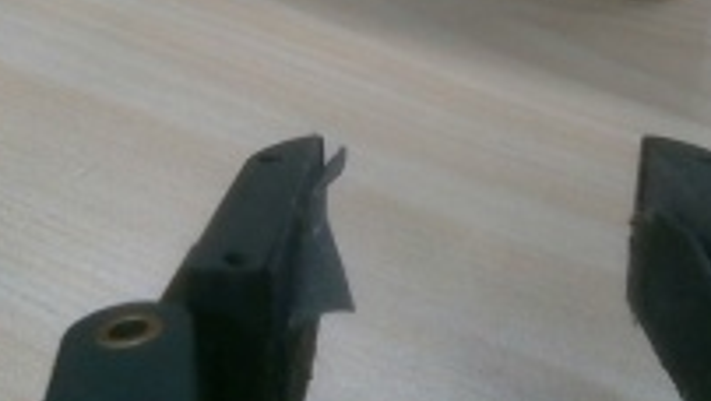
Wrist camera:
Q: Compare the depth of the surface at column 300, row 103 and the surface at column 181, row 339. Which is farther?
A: the surface at column 300, row 103
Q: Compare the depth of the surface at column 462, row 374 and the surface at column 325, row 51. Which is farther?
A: the surface at column 325, row 51
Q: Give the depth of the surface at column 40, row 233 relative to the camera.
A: 16.6 centimeters
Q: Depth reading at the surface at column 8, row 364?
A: 14.9 centimeters
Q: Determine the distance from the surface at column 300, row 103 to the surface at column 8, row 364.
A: 8.0 centimeters
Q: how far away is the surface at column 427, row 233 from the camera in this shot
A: 15.5 centimeters
